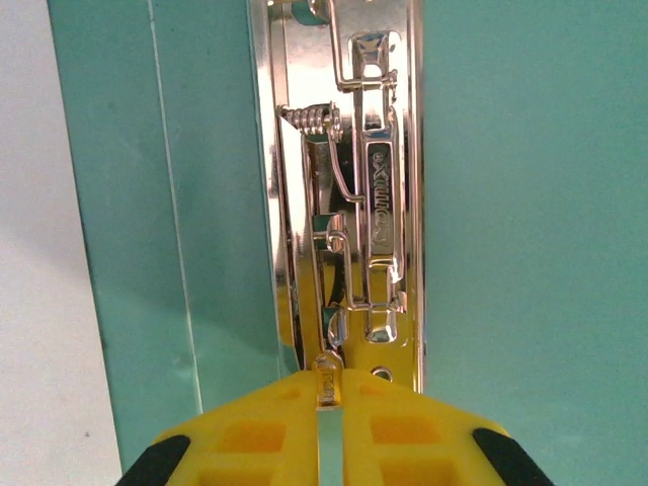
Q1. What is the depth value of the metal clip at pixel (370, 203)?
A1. 8.6 centimetres

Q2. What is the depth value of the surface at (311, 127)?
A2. 8.3 centimetres

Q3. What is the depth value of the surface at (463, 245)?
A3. 9.4 centimetres

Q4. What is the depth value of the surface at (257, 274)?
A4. 9.2 centimetres

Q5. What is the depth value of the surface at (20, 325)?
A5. 9.1 centimetres

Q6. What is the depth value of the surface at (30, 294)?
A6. 9.0 centimetres

